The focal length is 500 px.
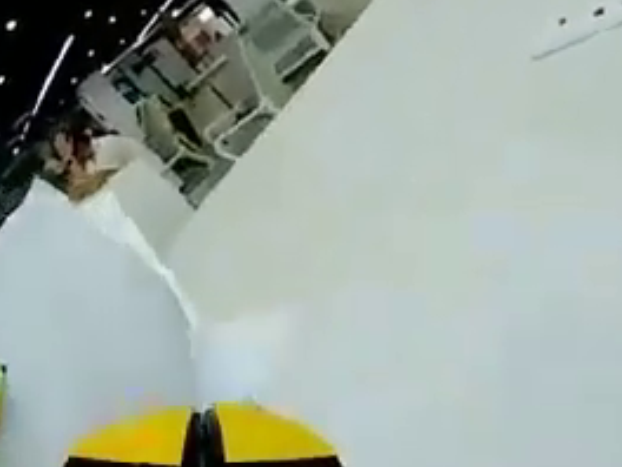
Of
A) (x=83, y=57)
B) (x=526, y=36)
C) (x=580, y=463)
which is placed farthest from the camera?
(x=83, y=57)

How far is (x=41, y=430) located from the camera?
8.06 inches

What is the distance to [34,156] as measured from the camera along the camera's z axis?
4.509 meters

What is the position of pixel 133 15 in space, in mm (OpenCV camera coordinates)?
(-1764, -2245, 4505)

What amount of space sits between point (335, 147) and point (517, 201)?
25.8 centimetres

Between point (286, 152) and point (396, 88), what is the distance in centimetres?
16.2

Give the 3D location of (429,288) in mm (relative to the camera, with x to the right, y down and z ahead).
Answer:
(58, 27, 234)

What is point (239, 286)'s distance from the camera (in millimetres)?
379

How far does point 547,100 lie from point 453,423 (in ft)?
0.658

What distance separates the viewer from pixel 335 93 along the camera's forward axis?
0.615m

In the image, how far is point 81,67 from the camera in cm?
446.8

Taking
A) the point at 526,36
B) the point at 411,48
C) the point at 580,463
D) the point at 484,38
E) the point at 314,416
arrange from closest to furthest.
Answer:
the point at 580,463 < the point at 314,416 < the point at 526,36 < the point at 484,38 < the point at 411,48

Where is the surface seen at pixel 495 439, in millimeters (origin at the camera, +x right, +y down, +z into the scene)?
(65, 69, 149)

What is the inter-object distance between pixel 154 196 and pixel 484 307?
200.7cm

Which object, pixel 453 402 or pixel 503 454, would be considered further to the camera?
pixel 453 402

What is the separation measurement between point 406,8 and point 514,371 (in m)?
0.666

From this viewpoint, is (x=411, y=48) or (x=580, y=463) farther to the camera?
(x=411, y=48)

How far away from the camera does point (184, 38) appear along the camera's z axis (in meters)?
4.409

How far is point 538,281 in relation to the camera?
0.617 feet

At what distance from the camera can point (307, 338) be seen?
0.270 metres

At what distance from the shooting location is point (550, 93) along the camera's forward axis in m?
0.274

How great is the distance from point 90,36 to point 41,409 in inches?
199.48
